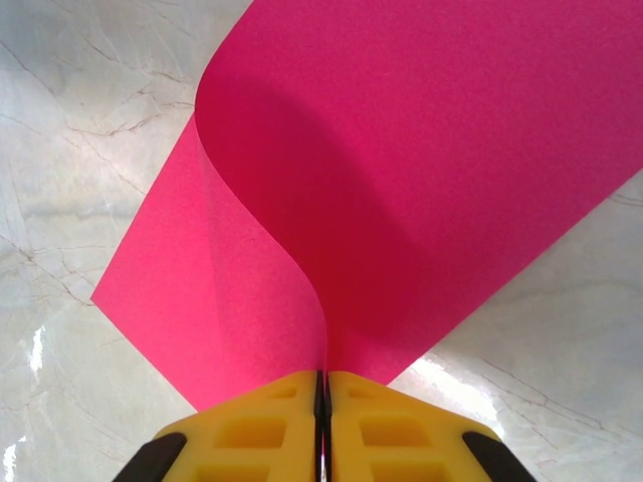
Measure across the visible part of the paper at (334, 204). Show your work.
Real span ≈ 12.6 cm
Opposite edges: (144, 204), (596, 204)
Apparent span = 596 − 144 = 452 px
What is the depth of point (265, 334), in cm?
12.5
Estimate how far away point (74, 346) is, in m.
0.161
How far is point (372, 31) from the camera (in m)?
0.092
